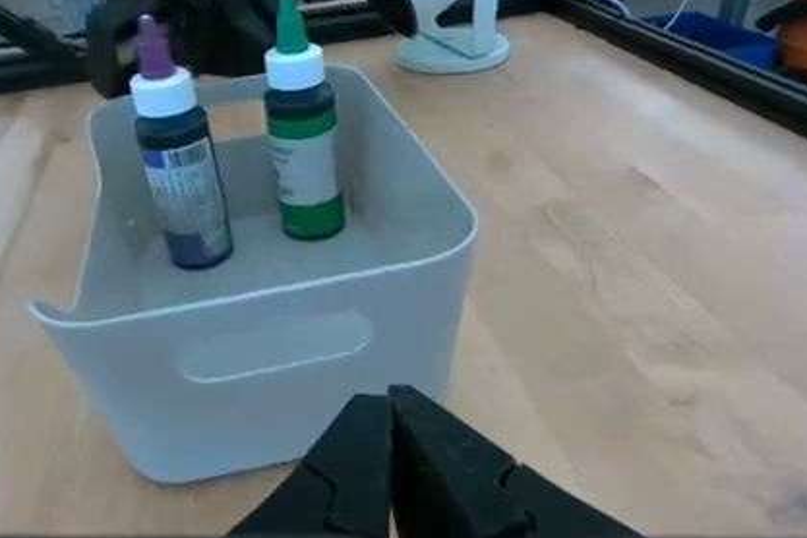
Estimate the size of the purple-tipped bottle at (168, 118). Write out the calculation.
True size ≈ 12.1 cm
Edge pixels: (143, 16), (206, 267)
Size in the image = √((206 − 143)² + (267 − 16)²) = 259 px
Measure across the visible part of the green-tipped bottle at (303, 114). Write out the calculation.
True size ≈ 3.3 cm
Edge pixels: (268, 118), (336, 111)
Size in the image = √((336 − 268)² + (118 − 111)²) = 68 px
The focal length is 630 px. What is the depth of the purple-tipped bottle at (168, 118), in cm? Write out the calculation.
Distance from the camera = focal length × true size / size in the image = 630 × 12.1 / 259 = 29.4 cm
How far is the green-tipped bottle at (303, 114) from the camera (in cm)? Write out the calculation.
Distance from the camera = focal length × true size / size in the image = 630 × 3.3 / 68 = 30.6 cm
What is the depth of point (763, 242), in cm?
31.1
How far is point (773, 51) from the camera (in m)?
2.31
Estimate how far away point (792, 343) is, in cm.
25.5
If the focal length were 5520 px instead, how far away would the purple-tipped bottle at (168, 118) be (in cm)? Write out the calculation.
Distance from the camera = focal length × true size / size in the image = 5520 × 12.1 / 259 = 257.9 cm
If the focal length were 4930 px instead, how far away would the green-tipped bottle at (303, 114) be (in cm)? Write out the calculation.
Distance from the camera = focal length × true size / size in the image = 4930 × 3.3 / 68 = 239.2 cm
